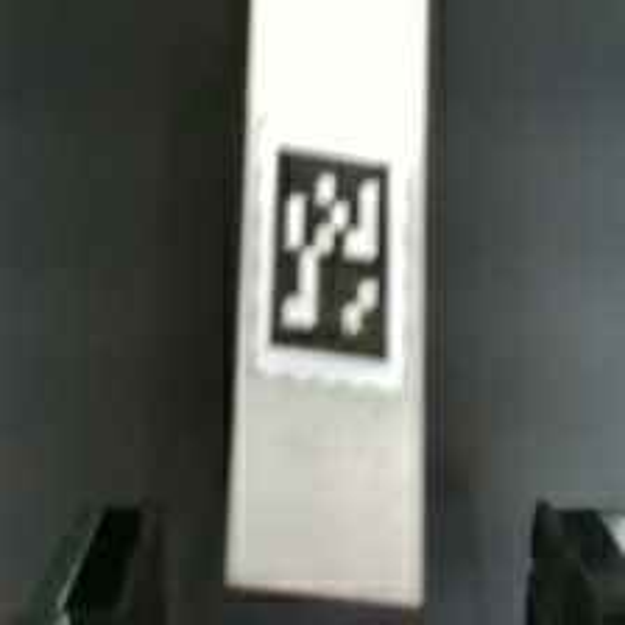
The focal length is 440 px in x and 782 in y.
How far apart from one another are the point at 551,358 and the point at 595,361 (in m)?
0.011

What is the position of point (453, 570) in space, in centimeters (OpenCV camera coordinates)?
(3.1, 3.4, 10.0)

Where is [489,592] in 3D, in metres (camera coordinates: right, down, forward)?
(0.039, 0.036, 0.100)

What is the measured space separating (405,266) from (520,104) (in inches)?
2.21

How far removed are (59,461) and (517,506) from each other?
10.4 centimetres

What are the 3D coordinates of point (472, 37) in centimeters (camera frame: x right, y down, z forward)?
(3.9, -3.8, 11.2)

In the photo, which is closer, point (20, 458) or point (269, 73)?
point (269, 73)

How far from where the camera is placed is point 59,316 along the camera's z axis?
0.101 metres

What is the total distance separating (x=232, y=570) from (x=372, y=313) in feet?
0.106

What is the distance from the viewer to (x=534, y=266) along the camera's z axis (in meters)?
0.107

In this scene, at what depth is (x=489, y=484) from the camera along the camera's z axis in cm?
10.2

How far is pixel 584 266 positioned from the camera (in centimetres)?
10.8

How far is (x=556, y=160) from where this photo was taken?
11.0 cm

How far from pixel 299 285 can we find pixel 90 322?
56mm

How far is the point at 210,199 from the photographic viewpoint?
105mm

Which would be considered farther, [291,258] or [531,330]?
[531,330]

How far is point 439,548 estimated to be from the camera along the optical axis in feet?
0.330

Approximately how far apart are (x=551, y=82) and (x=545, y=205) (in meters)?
0.018

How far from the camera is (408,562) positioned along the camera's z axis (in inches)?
2.77

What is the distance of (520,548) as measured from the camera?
0.332 feet

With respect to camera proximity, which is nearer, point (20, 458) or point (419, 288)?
point (419, 288)
